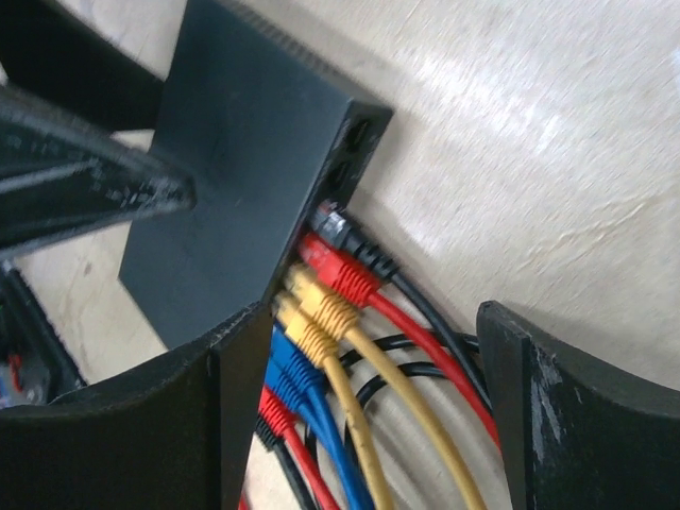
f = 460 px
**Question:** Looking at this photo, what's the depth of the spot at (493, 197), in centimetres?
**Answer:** 14.3 cm

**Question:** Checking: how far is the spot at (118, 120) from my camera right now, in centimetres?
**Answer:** 22.8 cm

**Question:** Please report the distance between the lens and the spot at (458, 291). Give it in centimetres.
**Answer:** 15.5 cm

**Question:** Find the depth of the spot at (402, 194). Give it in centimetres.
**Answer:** 16.6 cm

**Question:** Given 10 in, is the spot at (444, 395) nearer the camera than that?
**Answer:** Yes

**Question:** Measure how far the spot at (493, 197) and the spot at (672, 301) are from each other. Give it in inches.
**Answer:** 2.3 in

